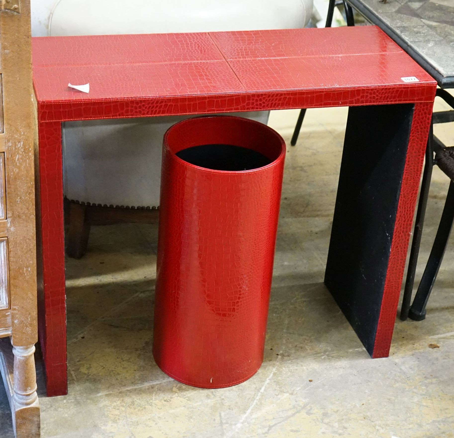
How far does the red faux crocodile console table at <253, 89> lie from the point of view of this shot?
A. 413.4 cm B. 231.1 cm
B.

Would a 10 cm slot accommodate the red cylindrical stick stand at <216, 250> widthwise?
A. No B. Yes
A.

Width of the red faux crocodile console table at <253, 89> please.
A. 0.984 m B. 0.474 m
A.

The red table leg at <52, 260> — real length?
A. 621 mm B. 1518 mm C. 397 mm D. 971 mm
A.

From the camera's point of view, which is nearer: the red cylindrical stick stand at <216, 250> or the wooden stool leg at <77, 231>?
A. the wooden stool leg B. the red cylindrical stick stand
B.

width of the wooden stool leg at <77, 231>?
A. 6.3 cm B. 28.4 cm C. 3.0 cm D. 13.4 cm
A.

